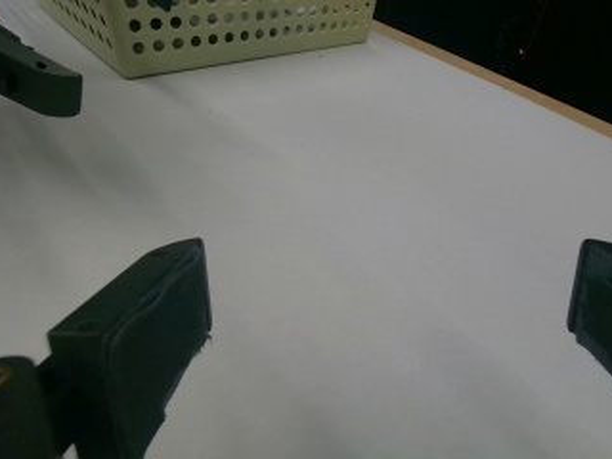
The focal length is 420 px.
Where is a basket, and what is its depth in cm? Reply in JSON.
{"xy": [146, 41], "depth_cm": 30.0}
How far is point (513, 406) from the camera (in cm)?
15.5
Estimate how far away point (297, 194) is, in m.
0.235
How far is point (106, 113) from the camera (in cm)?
26.7
